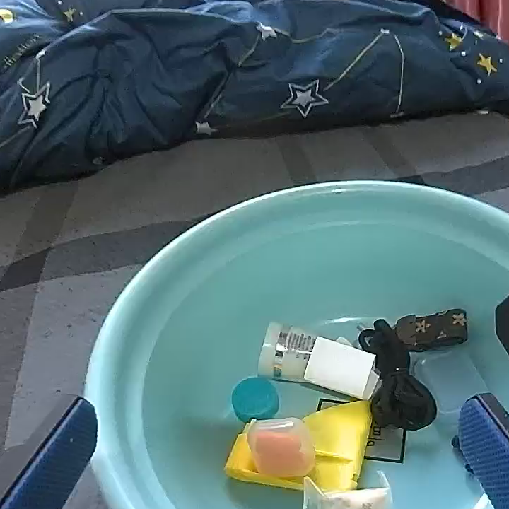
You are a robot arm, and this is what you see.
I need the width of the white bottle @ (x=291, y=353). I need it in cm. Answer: 2.9
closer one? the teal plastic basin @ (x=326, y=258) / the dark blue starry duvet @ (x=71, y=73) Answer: teal plastic basin
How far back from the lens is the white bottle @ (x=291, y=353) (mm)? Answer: 270
